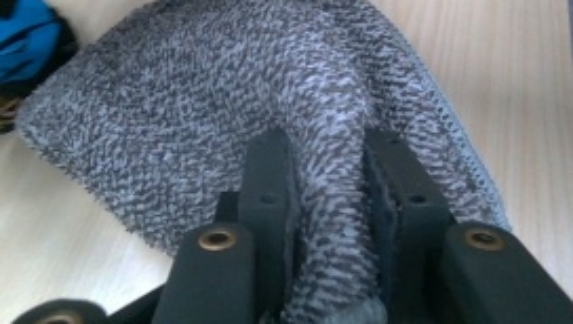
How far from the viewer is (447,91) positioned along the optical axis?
0.174 meters

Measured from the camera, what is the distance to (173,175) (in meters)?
0.093

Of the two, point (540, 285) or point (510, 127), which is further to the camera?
point (510, 127)

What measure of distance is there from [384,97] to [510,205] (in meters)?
0.083

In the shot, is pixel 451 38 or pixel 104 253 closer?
pixel 104 253

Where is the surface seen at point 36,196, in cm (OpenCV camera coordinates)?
(-8.5, 1.2, 15.4)

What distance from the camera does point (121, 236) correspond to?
0.487 ft

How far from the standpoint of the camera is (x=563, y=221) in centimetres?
15.3

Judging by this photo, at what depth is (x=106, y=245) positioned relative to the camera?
0.147 metres

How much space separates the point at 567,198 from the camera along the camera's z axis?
156 millimetres

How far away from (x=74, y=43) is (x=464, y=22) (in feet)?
0.516

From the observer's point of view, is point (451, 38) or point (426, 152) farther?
point (451, 38)

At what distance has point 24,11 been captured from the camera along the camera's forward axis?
0.541ft

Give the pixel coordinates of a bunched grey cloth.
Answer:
(253, 64)

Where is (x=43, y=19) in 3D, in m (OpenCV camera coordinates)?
(-0.090, -0.053, 0.164)

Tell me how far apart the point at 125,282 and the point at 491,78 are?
15.1 cm

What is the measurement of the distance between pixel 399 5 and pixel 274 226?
0.156 metres

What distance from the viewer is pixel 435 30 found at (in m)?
0.188
